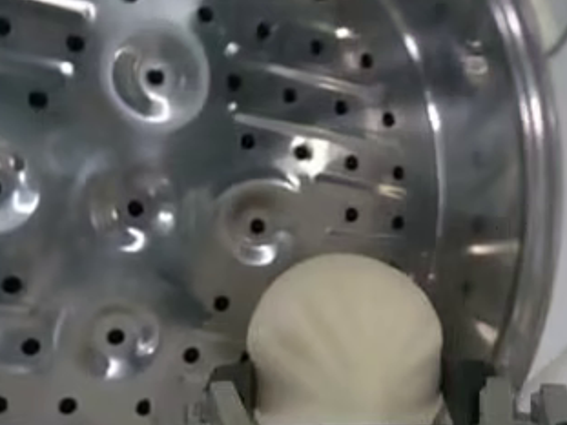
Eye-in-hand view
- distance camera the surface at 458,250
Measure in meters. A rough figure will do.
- 0.27 m
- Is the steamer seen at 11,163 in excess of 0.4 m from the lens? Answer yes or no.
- No
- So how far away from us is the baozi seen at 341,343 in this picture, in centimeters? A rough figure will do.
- 22 cm
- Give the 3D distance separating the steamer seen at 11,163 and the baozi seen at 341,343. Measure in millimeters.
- 137 mm
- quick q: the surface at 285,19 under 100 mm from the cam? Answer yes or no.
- No
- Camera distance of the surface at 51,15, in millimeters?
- 227 mm
